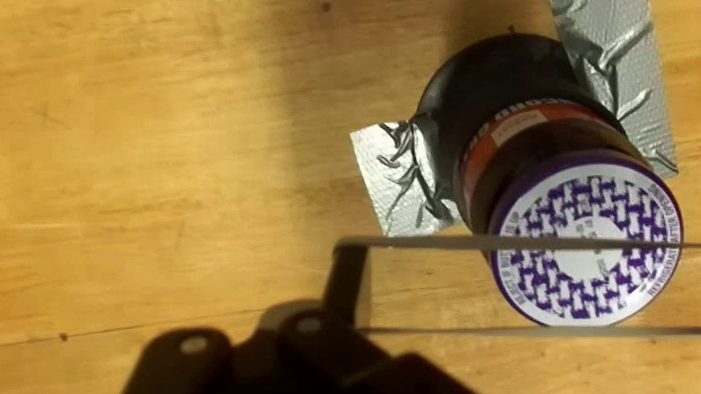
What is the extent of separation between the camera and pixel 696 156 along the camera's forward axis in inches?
13.14

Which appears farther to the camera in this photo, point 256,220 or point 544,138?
point 256,220

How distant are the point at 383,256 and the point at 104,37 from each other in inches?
7.16

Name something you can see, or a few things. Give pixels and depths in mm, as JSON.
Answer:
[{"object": "smooth printed lid", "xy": [586, 267], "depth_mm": 210}]

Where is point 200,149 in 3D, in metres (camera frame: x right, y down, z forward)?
(-0.077, -0.025, 0.348)

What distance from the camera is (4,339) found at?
398 mm

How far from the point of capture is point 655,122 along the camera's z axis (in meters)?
0.33

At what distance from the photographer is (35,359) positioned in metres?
0.40

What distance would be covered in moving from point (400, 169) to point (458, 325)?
0.338ft

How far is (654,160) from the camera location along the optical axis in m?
0.34

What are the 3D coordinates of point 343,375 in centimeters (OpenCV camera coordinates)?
(-0.1, 2.7, 10.0)

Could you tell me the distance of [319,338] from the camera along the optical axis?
114 mm

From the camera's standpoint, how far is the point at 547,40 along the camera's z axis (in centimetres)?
31.2

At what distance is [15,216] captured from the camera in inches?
14.50

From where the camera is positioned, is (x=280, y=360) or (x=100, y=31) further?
(x=100, y=31)

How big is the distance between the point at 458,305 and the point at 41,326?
238 mm

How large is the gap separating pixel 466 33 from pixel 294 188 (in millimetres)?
122

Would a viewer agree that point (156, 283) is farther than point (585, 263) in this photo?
Yes
